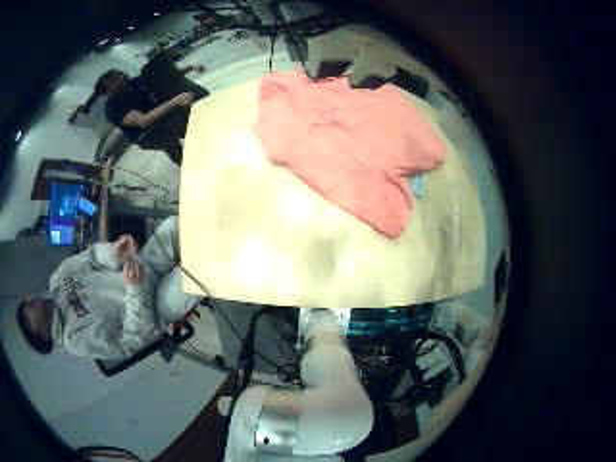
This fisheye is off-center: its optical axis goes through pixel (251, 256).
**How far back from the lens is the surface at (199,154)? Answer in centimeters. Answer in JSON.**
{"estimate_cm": 39}

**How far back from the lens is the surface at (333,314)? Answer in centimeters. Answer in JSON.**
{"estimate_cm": 31}

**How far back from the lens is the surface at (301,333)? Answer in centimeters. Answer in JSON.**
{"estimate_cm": 36}

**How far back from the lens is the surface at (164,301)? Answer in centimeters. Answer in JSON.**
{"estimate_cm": 61}

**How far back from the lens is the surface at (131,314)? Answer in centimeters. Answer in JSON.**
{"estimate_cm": 47}

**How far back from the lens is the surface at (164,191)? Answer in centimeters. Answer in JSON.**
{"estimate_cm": 148}

